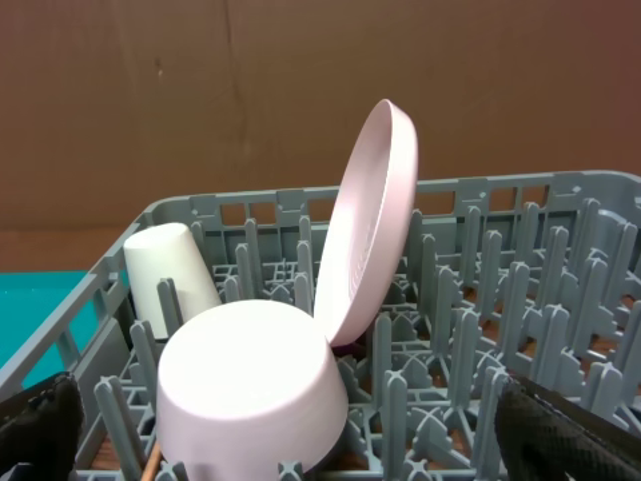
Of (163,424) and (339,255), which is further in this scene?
(339,255)

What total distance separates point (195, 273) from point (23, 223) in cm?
51.2

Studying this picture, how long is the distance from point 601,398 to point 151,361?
25.7cm

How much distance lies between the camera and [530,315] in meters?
0.358

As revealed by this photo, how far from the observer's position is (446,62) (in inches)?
20.43

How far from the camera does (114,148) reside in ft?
1.975

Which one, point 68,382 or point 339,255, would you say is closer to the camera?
point 68,382

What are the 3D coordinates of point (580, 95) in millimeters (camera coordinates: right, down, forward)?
(301, -169, 525)

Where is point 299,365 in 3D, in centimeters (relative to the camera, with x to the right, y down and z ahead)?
(-1.1, 6.6, 23.0)

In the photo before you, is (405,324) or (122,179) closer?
(405,324)

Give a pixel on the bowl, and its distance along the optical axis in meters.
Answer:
[251, 388], 0.216 meters

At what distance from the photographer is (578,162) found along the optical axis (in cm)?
56.0

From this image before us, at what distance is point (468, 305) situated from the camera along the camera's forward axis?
40.0 cm

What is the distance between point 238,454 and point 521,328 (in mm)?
232

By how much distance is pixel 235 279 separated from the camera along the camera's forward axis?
316mm

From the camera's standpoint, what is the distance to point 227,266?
18.69 inches

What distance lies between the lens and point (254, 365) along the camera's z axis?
0.230 m
